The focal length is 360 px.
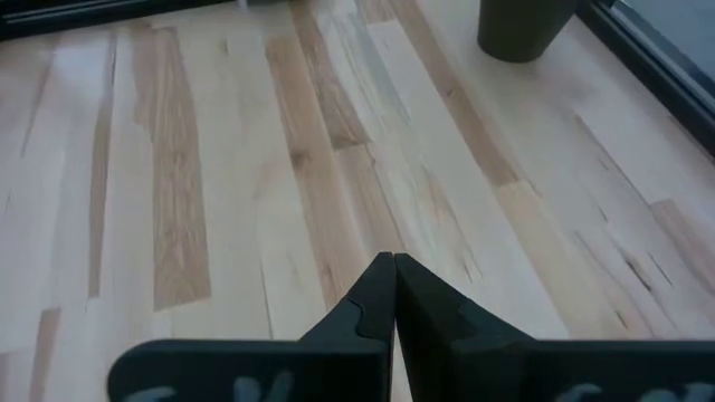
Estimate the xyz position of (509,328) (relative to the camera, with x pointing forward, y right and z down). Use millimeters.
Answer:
(62, 26, 22)

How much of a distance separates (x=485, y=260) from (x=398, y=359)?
11.0 cm

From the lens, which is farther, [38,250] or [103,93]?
[103,93]

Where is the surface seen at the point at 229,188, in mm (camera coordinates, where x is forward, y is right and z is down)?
(345, -123, -14)

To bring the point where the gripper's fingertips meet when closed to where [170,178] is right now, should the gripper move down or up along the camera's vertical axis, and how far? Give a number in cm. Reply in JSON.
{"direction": "up", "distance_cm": 4.3}

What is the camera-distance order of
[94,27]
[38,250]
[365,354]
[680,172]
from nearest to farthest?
1. [365,354]
2. [38,250]
3. [680,172]
4. [94,27]

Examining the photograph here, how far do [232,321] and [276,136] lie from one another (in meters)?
0.19

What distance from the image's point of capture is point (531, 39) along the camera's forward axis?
1.281 ft

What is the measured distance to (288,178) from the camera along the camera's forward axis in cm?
35.0

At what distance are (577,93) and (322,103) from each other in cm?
28.4

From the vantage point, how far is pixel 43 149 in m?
0.37

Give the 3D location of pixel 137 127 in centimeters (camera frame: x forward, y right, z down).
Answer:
(38.3, -23.5, -8.0)

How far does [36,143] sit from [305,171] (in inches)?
11.35

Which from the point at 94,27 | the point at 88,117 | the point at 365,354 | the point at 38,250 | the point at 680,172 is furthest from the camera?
the point at 94,27

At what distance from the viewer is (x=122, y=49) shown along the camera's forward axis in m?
0.45

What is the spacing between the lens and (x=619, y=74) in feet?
1.36

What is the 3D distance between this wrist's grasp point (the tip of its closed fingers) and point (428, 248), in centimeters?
21.0

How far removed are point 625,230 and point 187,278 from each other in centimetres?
38.2

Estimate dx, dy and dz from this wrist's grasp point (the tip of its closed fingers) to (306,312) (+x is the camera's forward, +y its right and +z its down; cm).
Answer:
(17.8, -5.1, 6.8)

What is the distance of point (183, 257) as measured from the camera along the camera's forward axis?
31.1 cm

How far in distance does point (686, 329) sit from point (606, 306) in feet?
0.19

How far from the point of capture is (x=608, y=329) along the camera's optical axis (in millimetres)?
277

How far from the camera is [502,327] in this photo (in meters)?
0.06

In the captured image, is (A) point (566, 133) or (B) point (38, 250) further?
(A) point (566, 133)

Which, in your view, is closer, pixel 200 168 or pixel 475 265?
pixel 475 265

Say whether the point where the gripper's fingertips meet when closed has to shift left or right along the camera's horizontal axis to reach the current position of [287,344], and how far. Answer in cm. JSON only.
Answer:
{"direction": "left", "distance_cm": 1.7}

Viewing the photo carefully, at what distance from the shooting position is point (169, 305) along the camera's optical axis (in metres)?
0.29
